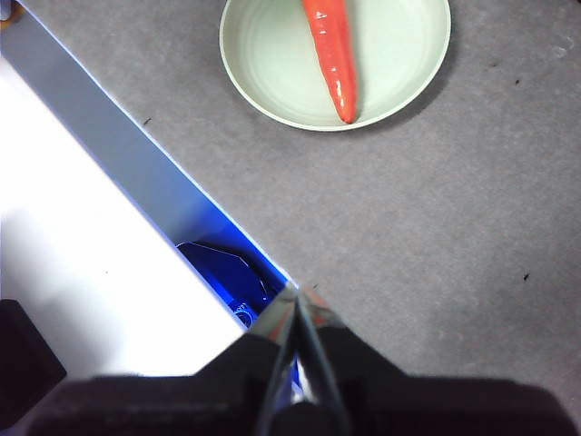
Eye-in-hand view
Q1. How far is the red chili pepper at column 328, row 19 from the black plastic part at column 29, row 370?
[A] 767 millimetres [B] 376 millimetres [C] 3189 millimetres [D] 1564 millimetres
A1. [B] 376 millimetres

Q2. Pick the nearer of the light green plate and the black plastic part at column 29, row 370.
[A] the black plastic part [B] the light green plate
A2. [A] the black plastic part

